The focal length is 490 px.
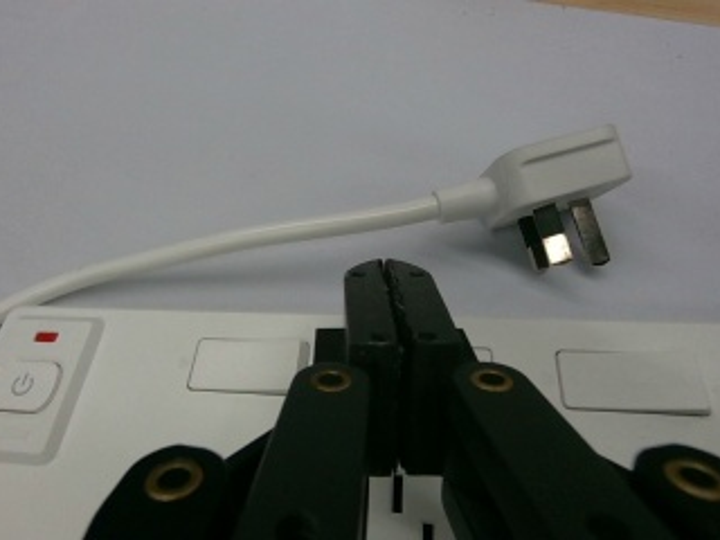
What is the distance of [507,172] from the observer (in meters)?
0.14

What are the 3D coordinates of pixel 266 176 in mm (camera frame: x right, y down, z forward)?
(-36, -36, 189)

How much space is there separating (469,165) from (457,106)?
1.28 inches

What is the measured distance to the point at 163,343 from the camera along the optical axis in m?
0.13

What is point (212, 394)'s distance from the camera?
0.384 ft

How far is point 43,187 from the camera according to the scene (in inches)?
7.80

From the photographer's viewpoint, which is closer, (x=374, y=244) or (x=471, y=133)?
(x=374, y=244)

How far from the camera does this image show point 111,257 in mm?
174

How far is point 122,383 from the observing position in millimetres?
121

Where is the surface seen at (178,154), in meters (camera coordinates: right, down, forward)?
(-0.076, -0.048, 0.200)

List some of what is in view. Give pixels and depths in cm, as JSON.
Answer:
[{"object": "loose white plug", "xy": [550, 183], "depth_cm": 13.4}, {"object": "strip", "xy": [543, 338], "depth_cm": 11.7}]

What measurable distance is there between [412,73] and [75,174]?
0.492ft

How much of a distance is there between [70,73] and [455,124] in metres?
0.20

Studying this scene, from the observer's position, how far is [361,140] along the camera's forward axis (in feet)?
0.64

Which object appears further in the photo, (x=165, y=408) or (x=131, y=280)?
(x=131, y=280)

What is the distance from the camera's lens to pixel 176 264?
6.16 inches

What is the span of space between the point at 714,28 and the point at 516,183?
14.8 centimetres

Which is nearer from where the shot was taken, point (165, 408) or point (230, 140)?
point (165, 408)
